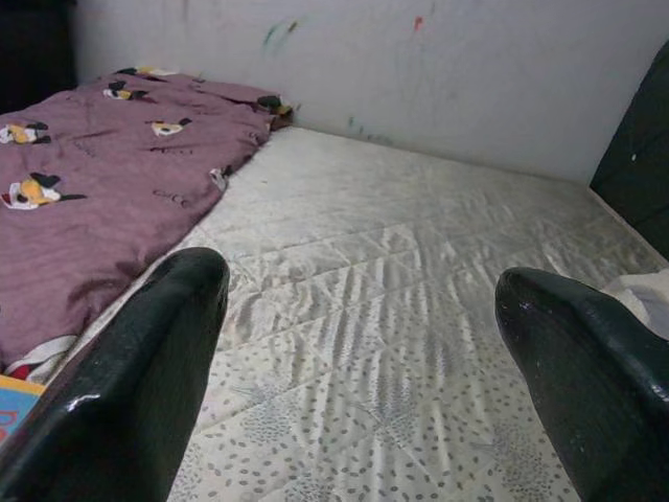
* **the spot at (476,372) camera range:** 23.9 inches.
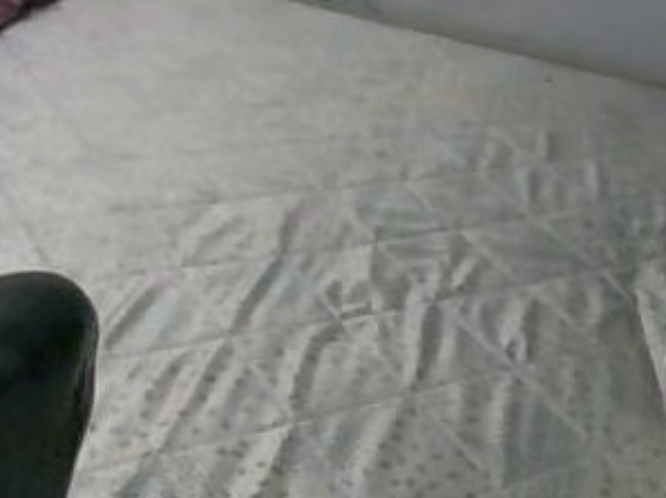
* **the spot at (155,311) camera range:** 26.8 inches.
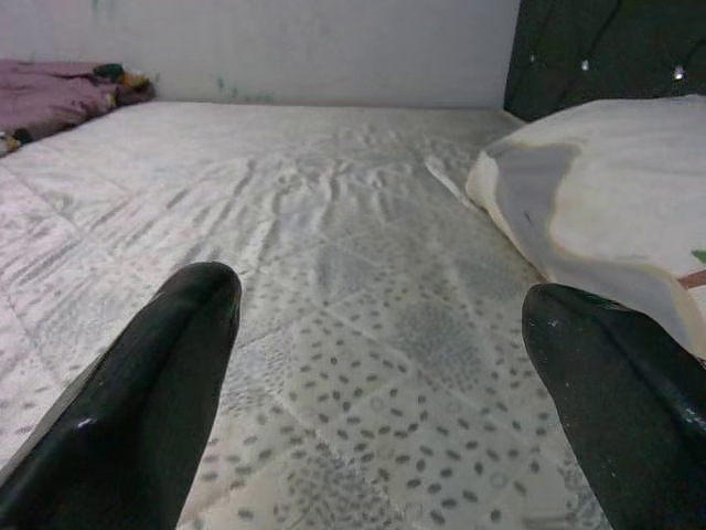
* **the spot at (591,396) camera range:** 3.0 inches.
